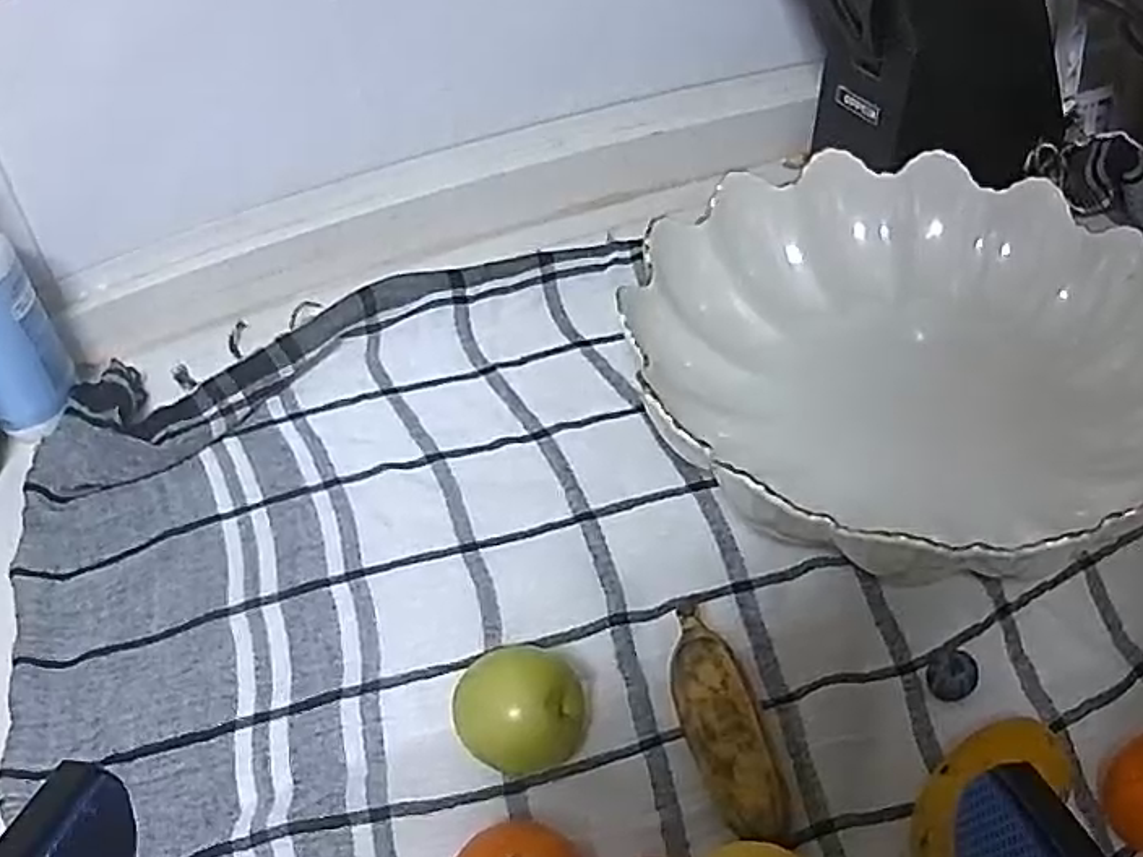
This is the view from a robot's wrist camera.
(1) Were this image turned on its side counterclockwise, would the green apple be shown above or below the banana?
A. above
B. below
Solution: B. below
(2) Looking at the front of a transparency of this image, is the green apple on the left or right of the banana?
A. left
B. right
Solution: A. left
